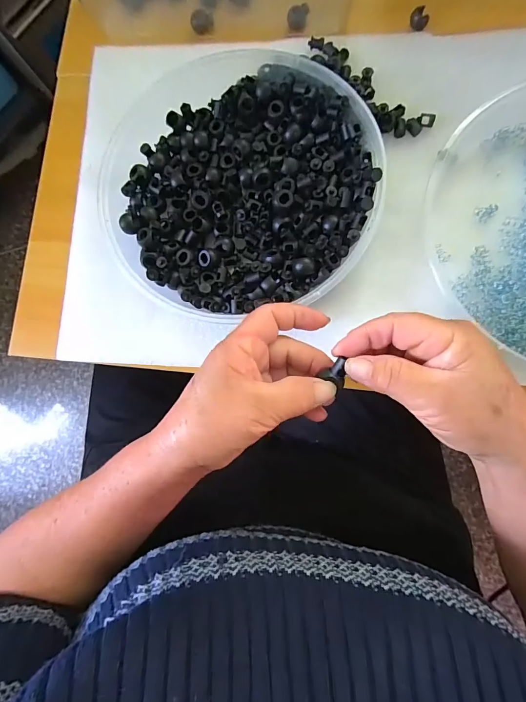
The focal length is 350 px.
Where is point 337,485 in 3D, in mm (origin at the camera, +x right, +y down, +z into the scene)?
(71, 126, 330)

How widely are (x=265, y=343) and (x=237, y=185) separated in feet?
0.595

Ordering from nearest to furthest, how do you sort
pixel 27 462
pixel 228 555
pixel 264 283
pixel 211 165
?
pixel 228 555 → pixel 264 283 → pixel 211 165 → pixel 27 462

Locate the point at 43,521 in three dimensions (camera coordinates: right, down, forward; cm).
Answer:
(-14.3, 11.1, 22.8)

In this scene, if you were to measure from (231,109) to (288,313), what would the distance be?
232 millimetres

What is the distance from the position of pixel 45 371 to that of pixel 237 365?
3.127ft

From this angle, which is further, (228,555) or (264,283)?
(264,283)

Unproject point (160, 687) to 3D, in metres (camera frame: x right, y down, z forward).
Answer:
(-0.039, 0.128, 0.133)

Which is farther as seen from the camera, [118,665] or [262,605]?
[262,605]

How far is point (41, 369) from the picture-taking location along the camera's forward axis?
3.151 ft

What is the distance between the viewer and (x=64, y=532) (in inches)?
8.63

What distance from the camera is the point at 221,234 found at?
0.309 metres

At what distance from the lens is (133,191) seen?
323 millimetres

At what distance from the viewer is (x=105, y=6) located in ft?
1.334

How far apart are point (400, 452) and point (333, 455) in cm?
6.2

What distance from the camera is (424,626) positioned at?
163 mm

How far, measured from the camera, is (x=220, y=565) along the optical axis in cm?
18.1

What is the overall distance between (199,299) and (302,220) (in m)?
0.106

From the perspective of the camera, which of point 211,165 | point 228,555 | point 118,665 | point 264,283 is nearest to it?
point 118,665

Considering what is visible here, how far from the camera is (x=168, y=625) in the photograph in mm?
148

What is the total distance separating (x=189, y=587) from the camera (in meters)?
0.168

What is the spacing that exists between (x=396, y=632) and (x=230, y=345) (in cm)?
16.2

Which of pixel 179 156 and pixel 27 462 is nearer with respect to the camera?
pixel 179 156
